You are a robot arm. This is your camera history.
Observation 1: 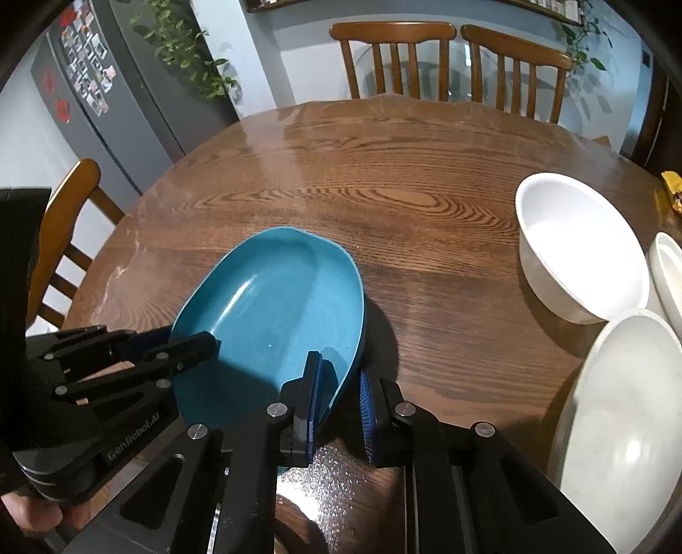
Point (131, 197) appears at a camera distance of 1034 millimeters.
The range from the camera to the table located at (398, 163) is 232 millimeters.
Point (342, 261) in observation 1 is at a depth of 144 millimeters.
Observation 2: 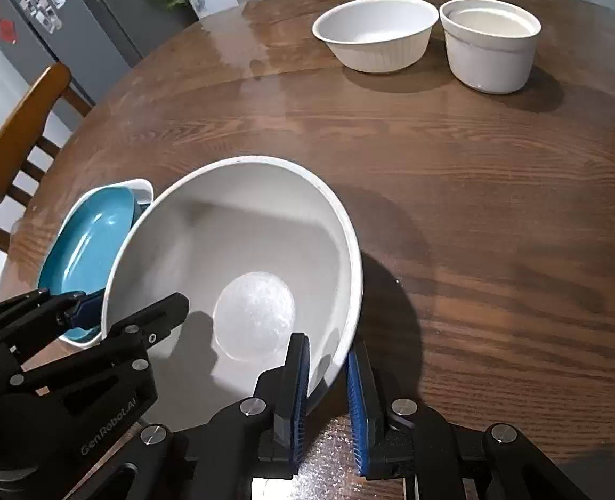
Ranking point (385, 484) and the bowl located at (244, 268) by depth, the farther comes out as the bowl located at (244, 268).
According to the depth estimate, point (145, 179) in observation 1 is 920 millimeters from the camera.
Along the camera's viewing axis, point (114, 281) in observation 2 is 166 millimeters out.
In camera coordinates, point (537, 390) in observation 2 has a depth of 123 millimeters.
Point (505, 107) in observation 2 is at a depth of 210 millimeters.
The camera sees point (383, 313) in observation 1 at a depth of 159 millimeters.
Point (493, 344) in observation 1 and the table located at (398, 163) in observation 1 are 189 millimeters apart.
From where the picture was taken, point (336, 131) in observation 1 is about 289 millimeters away.
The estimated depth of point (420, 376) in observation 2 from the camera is 147 millimeters.
